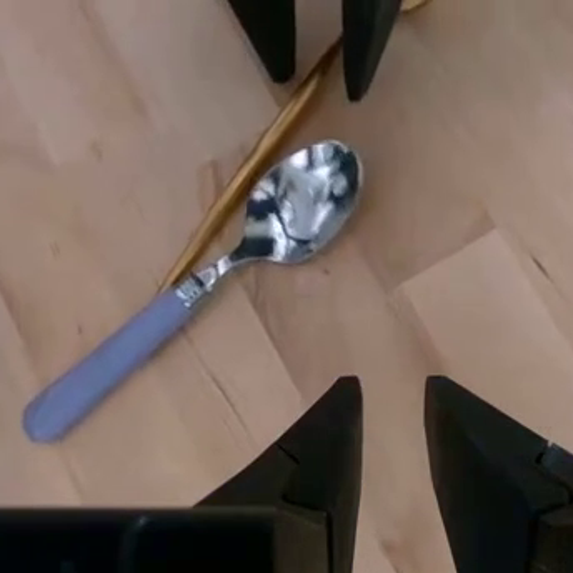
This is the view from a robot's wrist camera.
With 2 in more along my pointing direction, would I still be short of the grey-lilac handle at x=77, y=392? yes
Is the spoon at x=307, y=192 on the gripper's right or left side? Pretty sure it's left.
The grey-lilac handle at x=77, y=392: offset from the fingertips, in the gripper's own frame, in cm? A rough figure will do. You'd move 11 cm left, 5 cm down and 8 cm forward.
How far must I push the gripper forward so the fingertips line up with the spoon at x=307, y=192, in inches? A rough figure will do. I'd say 4 in.
